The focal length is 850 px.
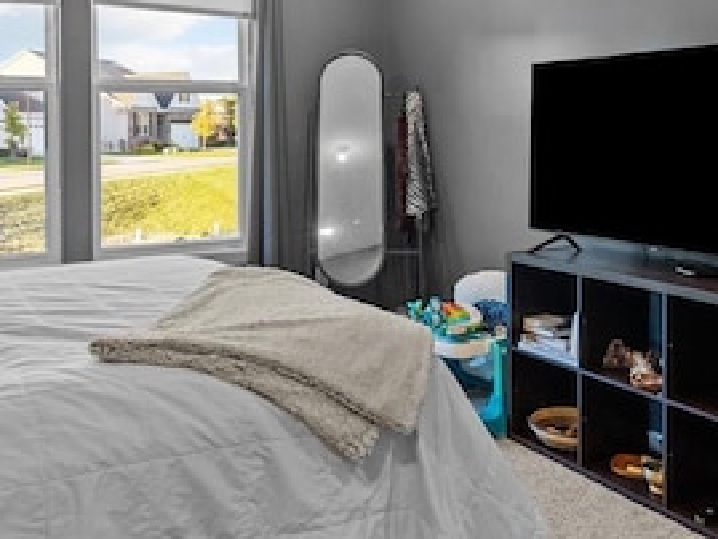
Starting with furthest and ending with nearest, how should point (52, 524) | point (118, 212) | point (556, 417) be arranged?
1. point (118, 212)
2. point (556, 417)
3. point (52, 524)

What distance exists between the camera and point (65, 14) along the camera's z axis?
375cm

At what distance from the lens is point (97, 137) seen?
12.9ft

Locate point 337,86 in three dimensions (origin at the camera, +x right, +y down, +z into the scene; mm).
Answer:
(-117, -966, 4367)

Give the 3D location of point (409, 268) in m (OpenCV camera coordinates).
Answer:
(0.26, -0.02, 4.55)

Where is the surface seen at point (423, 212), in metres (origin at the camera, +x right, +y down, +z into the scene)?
(0.31, -0.30, 4.29)

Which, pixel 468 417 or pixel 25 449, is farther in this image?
pixel 468 417

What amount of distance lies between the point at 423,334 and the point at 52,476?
2.50ft

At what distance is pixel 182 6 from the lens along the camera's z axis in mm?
4058

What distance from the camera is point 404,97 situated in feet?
14.5

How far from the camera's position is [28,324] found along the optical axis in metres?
1.94

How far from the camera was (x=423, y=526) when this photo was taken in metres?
1.71

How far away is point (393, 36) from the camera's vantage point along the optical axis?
15.0 feet

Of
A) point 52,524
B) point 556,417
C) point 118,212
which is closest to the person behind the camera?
point 52,524

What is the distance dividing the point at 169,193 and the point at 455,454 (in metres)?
2.86

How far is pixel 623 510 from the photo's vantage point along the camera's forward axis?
2921 mm

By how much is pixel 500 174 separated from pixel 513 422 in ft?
3.66

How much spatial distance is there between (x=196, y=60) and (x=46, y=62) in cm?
77

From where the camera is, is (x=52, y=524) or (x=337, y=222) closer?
(x=52, y=524)

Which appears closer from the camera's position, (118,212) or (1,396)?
(1,396)

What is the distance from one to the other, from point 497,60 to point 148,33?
5.63 ft

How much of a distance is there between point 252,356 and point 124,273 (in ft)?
3.49

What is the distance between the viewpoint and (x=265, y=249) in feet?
14.1
